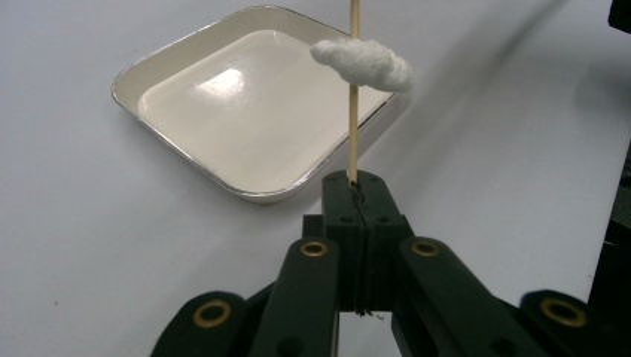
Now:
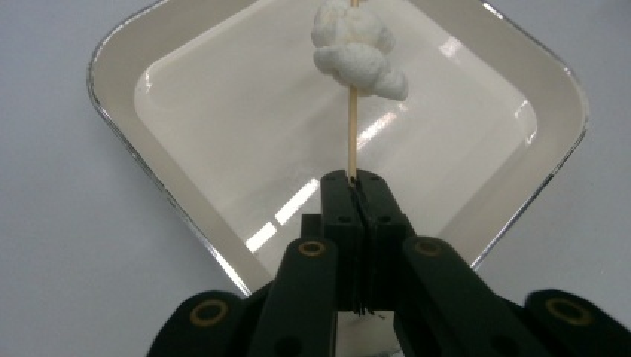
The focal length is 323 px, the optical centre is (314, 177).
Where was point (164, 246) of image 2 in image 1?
[157, 176]
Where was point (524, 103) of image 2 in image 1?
hidden
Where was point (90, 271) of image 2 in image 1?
[111, 193]
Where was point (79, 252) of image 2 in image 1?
[104, 184]
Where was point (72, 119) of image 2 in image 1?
[99, 123]
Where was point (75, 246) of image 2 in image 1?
[101, 182]
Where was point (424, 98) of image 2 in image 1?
[318, 87]
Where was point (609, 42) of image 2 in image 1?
[434, 49]
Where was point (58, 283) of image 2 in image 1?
[92, 201]
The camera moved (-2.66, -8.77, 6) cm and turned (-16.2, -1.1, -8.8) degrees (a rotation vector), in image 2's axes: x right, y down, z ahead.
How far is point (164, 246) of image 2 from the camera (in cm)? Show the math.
In image 1: (157, 176)
Lens distortion: small
Corrected for the turn = (157, 176) rotated by (16.2, 1.1, 8.8) degrees = (166, 58)
Disparity in y = 58 - 246 = -188 px
Pixels from centre = 58 - 177 = -119 px
Depth = (focal length · move down - pixels from centre · move ahead) / disparity = (323 · (-8.77) - (-119) · 6) / (-188) = (-2832.71 - (-714)) / (-188) = -2118.71 / (-188) = 11.3 cm
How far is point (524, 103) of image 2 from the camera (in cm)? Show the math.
In image 1: hidden, so can't triangulate
Depth ≈ 14.2 cm
